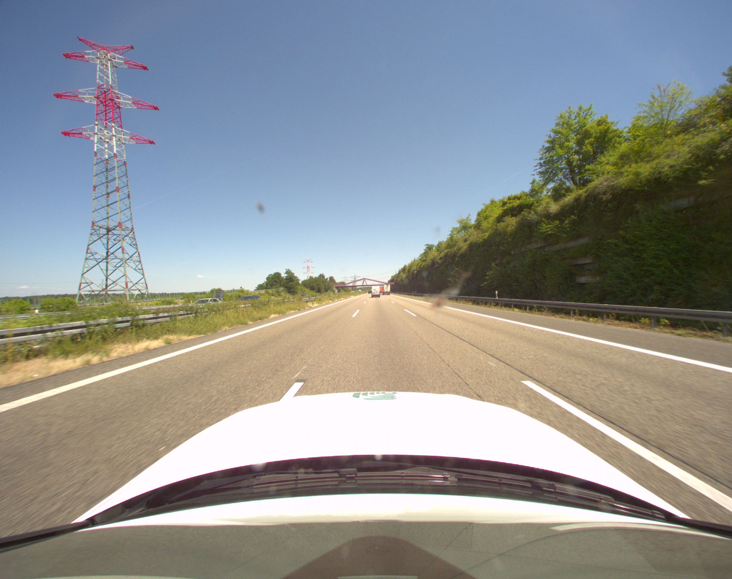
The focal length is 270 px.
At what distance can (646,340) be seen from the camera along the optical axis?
24.7 ft

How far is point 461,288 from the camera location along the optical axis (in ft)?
130

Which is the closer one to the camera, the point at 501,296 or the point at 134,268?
the point at 501,296

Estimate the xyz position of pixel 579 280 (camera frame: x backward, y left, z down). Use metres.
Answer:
(-17.54, -13.32, -0.46)

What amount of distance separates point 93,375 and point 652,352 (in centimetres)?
1189

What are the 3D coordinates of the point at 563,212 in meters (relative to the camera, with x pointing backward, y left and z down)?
(-19.75, -13.87, -5.37)

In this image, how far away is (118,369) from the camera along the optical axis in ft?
18.1

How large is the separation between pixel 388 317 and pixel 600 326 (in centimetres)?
944

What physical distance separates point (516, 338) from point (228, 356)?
8.01m

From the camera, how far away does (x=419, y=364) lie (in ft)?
18.2

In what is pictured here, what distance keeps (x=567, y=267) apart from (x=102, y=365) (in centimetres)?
2247

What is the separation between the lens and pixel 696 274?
1078cm

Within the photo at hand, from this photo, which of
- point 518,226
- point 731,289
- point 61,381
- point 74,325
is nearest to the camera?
point 61,381

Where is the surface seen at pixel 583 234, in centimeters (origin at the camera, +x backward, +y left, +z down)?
(-1769, -1369, -341)

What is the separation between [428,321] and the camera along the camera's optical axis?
1314cm

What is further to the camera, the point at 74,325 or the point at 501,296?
the point at 501,296

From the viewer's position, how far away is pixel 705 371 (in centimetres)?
481

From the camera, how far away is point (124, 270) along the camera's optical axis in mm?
62418

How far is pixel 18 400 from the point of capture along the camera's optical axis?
12.9 ft

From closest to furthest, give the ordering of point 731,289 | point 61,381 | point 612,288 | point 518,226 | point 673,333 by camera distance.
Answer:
point 61,381 < point 673,333 < point 731,289 < point 612,288 < point 518,226

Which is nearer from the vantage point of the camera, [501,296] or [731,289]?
[731,289]

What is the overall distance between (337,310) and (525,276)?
15828mm

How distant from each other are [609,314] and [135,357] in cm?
1852
